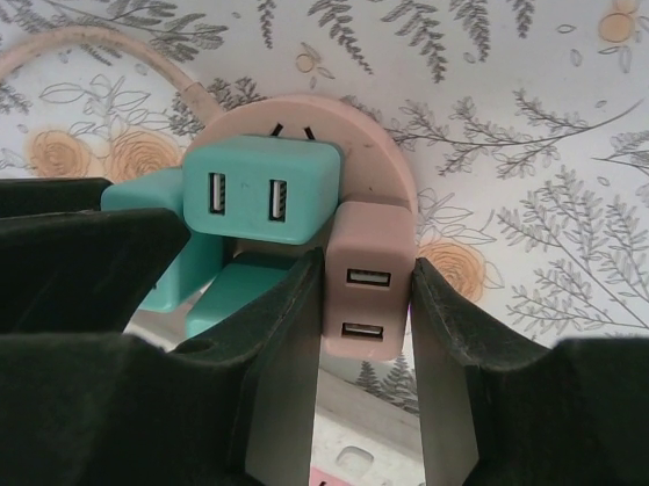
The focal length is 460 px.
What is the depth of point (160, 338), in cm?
20.4
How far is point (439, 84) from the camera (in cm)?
19.1
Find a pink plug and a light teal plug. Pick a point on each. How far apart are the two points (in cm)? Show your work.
Pink plug: at (372, 251), depth ≈ 12.8 cm
Light teal plug: at (199, 262), depth ≈ 15.4 cm
Difference in the image plane ≈ 5.9 cm
Depth difference = 15.4 - 12.8 = 2.6 cm
Total distance = sqrt(difference in the image plane^2 + depth difference^2) = sqrt(5.9^2 + 2.6^2) = 6.4 cm
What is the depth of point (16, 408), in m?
0.031
